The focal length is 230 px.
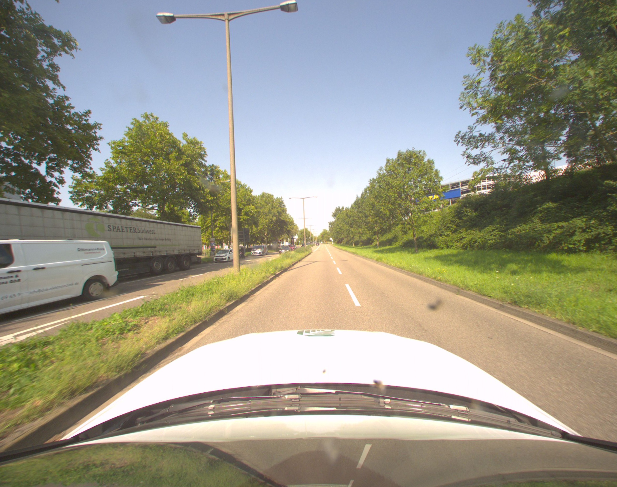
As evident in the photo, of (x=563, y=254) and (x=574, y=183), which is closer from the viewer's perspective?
(x=563, y=254)

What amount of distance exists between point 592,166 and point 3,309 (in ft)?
79.6

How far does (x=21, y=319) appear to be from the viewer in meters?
5.57

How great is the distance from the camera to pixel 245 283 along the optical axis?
715 centimetres

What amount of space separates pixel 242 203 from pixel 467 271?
30.9 metres

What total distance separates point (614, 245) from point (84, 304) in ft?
59.6

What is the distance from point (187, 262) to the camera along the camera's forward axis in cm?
1785

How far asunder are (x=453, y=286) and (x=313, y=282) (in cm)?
474

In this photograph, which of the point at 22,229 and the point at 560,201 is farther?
the point at 560,201

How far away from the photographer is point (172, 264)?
1605 cm

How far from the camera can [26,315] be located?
5916 millimetres

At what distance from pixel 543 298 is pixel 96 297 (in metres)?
11.9

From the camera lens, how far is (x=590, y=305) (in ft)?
13.1

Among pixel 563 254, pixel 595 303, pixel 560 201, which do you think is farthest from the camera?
pixel 560 201

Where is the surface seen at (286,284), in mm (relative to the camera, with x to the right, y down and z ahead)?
(-997, 1574, 8615)

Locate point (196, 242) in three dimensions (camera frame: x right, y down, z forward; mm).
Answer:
(-9544, 40, 18883)

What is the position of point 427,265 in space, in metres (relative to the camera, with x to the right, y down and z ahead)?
(5.49, 1.08, 11.02)

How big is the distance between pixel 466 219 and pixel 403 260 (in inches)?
437

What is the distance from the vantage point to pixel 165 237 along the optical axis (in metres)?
15.3

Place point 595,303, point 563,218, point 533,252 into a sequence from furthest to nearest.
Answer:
1. point 563,218
2. point 533,252
3. point 595,303

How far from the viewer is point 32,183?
1212 centimetres

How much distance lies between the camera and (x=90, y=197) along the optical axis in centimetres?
1854
